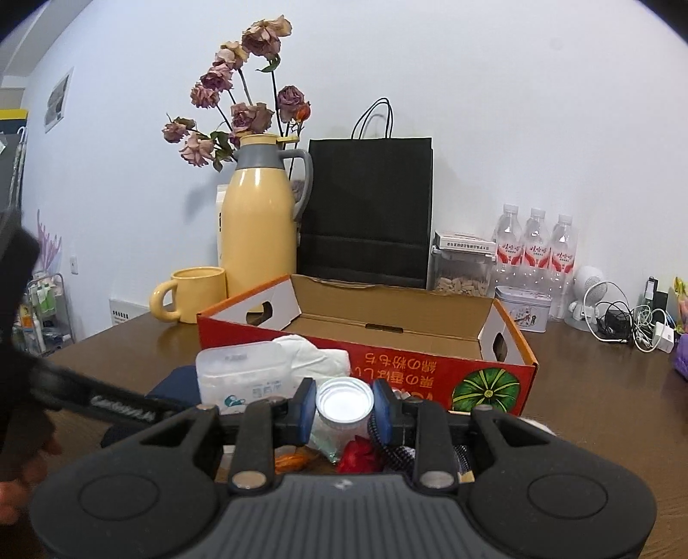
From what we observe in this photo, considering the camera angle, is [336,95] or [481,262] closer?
[481,262]

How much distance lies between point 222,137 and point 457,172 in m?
0.523

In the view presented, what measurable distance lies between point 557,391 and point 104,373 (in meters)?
0.552

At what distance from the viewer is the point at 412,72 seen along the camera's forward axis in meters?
0.560

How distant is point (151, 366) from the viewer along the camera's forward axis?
0.336m

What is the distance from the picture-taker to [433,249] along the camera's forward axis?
55.2 centimetres

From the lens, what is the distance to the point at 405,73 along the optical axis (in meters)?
0.567

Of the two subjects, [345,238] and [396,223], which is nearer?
[396,223]

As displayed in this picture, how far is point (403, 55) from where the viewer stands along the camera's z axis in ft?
1.807

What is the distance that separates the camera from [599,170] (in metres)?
0.488

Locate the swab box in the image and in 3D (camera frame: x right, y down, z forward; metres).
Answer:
[241, 377], at (-0.064, 0.042, 0.190)

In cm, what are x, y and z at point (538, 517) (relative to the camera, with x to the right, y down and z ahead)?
(3.4, 3.6, 3.9)

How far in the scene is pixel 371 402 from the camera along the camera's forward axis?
0.128 m

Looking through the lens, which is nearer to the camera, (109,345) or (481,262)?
(109,345)

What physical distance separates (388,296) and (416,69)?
53.5 centimetres

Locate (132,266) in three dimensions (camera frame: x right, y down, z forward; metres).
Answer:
(-0.796, -0.162, 1.003)

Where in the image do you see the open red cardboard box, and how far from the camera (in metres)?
(493, 374), 0.238 metres

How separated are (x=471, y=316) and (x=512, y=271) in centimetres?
21.4

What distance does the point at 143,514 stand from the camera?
0.039 metres

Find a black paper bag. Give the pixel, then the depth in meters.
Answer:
(370, 210), 0.582 meters

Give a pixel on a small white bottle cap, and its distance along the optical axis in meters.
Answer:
(344, 404), 0.129 meters
